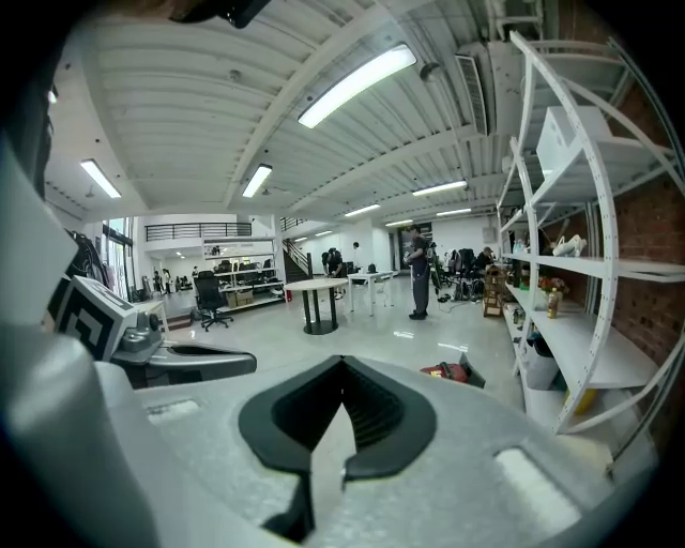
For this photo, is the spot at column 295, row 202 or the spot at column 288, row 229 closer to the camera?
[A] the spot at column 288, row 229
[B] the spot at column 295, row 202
[B]
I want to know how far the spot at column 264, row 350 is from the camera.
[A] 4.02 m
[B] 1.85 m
[B]
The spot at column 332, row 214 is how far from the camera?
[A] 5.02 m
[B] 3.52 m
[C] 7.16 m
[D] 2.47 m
[A]
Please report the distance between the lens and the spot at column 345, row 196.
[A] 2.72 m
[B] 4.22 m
[B]
